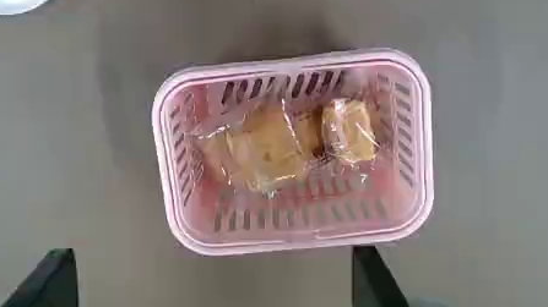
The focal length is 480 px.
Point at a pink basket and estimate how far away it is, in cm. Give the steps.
Pixel: (336, 210)
Endpoints: (160, 165), (431, 140)
Apparent size = sqrt((431 - 160)^2 + (165 - 140)^2) = 272 px
True size: about 27.0 cm
Depth = focal length * true size / apparent size = 480 * 27.0 / 272 = 47.6 cm
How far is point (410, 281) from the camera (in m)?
0.660
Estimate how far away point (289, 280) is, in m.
0.670
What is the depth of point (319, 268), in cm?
66.4
